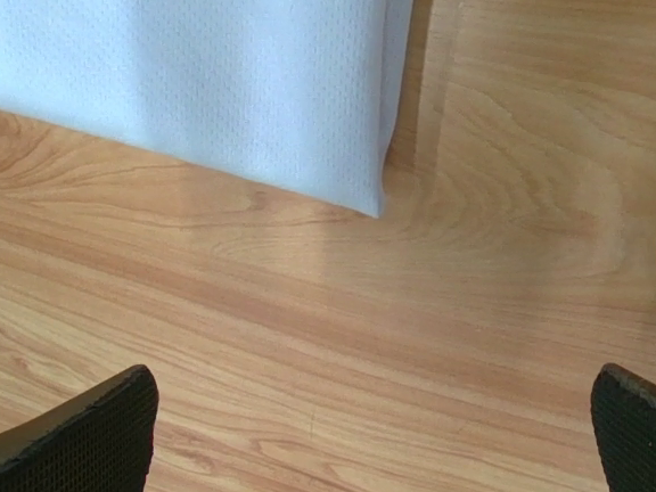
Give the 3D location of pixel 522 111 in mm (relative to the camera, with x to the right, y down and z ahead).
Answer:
(39, -27, 147)

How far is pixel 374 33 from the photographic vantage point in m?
0.148

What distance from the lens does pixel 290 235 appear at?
186 millimetres

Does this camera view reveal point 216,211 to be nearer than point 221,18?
No

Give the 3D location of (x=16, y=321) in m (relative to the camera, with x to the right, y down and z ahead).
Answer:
(-0.103, 0.025, 0.250)

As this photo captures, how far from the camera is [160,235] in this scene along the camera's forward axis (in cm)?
20.5

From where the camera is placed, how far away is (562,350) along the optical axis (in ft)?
0.549

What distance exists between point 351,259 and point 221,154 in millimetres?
40

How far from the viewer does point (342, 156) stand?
161mm

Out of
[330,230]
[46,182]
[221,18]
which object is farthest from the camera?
[46,182]

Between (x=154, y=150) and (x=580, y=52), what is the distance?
10.1 centimetres

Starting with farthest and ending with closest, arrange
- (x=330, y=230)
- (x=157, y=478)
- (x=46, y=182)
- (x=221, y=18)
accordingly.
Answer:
1. (x=157, y=478)
2. (x=46, y=182)
3. (x=330, y=230)
4. (x=221, y=18)

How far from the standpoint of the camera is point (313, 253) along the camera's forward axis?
0.185 m

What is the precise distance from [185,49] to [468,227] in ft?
0.240

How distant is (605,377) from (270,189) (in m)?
0.090

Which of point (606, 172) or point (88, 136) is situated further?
point (88, 136)

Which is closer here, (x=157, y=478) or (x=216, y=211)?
(x=216, y=211)

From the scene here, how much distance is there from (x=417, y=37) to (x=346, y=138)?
2.5 cm

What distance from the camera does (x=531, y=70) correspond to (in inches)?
5.64

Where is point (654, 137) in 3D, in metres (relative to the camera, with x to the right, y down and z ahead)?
(0.063, -0.021, 0.138)

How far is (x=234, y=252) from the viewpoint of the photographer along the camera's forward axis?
0.645 feet

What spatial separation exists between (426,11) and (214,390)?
13.0cm

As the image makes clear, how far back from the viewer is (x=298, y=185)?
168 mm
